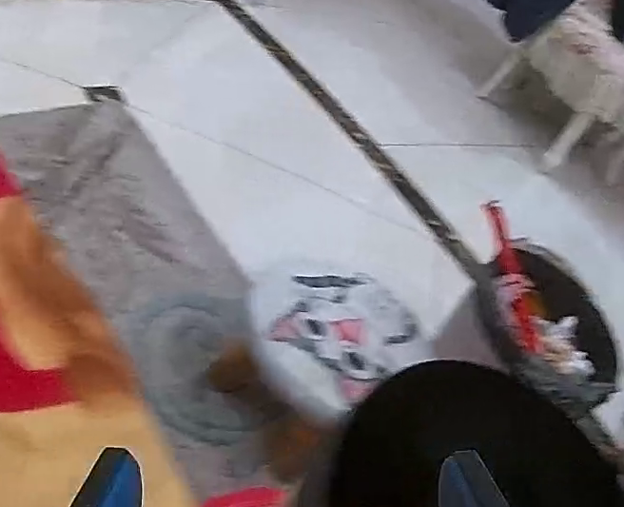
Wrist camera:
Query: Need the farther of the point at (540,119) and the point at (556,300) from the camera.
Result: The point at (540,119), I'd say.
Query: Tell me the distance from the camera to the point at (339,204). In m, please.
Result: 1.24 meters.
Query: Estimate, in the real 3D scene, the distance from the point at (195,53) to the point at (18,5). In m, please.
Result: About 0.52 meters apart.
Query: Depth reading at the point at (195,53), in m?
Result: Roughly 1.47 meters from the viewpoint.
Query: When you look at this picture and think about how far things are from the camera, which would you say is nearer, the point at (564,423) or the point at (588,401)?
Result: The nearer one is the point at (564,423).
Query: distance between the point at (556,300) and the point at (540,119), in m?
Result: It's about 1.65 meters.
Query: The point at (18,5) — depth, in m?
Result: 1.34 meters from the camera.
